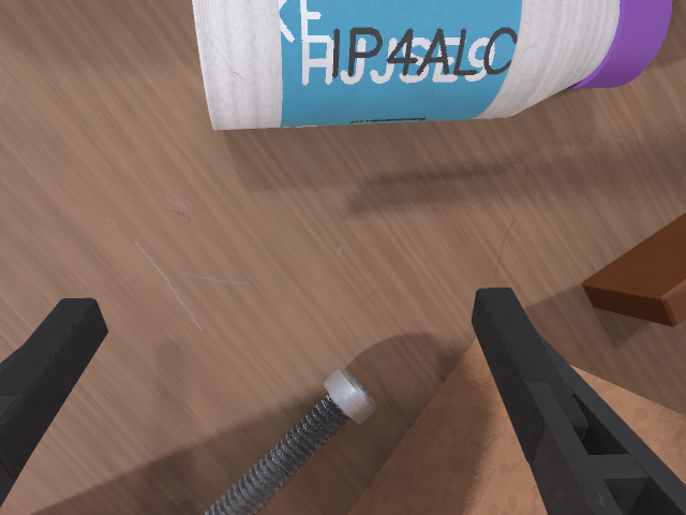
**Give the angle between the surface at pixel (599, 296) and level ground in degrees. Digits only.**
90

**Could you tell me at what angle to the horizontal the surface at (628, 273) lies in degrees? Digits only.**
90

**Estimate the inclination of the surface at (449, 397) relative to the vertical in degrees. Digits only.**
0

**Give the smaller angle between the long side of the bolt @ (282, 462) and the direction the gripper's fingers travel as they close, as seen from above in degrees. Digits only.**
41

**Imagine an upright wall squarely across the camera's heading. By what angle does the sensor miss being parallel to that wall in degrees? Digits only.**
77

